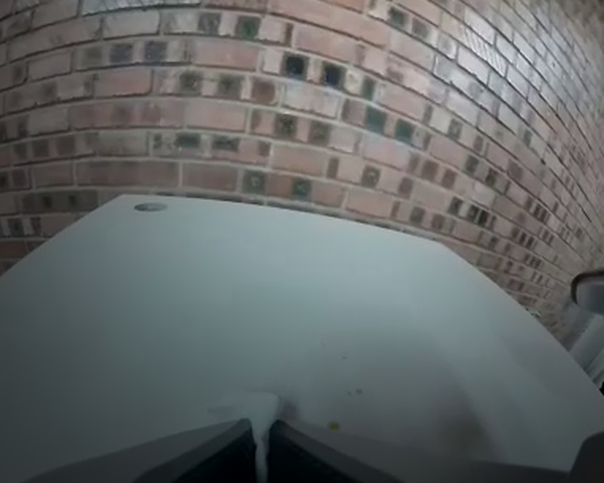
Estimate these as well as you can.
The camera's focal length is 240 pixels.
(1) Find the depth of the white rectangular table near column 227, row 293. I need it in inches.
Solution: 7.5
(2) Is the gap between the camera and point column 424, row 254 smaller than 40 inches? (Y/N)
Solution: Y
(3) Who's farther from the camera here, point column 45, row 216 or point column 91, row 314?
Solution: point column 45, row 216
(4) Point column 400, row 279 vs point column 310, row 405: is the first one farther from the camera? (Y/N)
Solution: Y
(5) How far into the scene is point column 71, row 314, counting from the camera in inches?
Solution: 4.6
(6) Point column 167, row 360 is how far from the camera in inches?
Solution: 4.4
